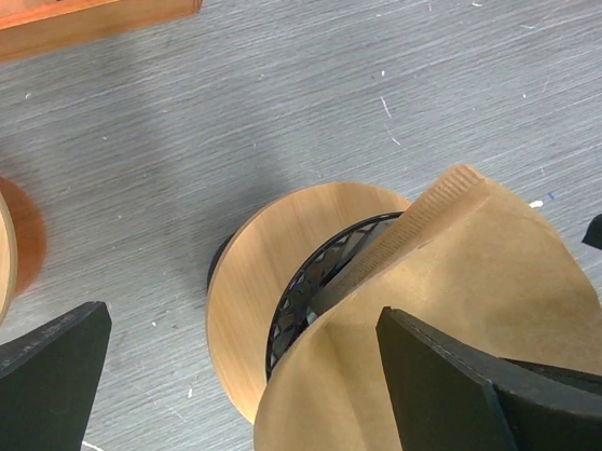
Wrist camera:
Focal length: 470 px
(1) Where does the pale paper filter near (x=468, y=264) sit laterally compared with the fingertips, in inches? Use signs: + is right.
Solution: +2.7
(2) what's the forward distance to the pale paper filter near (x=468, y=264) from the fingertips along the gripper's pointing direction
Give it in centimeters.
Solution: 0.8
